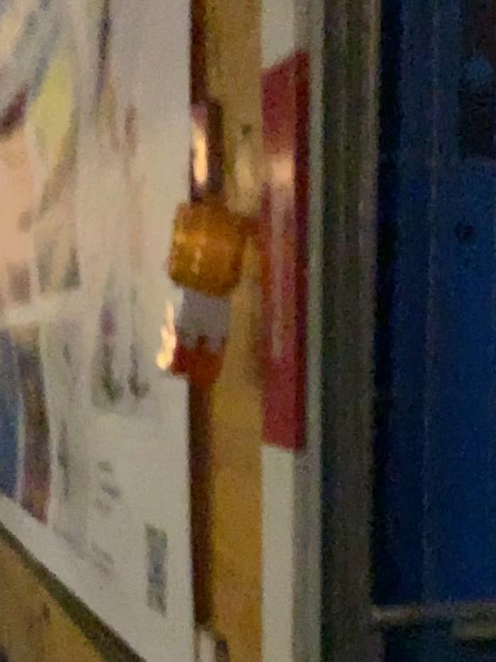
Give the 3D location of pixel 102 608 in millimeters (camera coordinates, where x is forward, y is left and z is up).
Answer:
(2971, 325, -615)

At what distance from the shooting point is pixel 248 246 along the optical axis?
6.33 feet

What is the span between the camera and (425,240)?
1.85 metres

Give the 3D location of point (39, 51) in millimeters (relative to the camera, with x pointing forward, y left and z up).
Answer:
(3920, 584, 778)

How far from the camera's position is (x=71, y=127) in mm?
3380

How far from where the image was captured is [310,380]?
1.75m

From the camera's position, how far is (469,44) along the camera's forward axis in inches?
73.0

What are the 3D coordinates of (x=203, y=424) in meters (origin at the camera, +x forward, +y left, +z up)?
(2.24, 0.07, -0.15)

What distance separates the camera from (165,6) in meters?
2.48

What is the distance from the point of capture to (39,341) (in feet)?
12.8

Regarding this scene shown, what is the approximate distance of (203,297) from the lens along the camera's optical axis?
2.00 metres

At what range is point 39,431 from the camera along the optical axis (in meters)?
3.92
